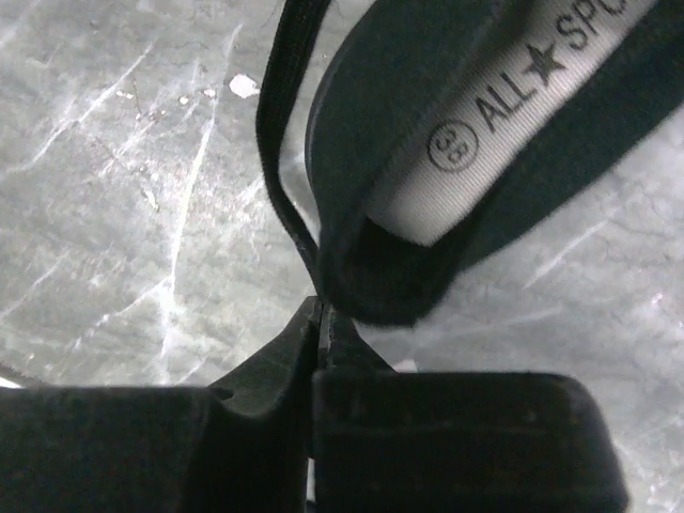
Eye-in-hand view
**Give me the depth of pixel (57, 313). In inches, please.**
6.5 in

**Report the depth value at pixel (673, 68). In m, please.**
0.115 m

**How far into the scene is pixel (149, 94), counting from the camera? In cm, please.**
13.6 cm

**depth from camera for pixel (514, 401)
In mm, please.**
34 mm

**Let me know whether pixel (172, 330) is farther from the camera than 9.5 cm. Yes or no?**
yes

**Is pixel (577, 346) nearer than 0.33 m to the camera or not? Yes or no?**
yes

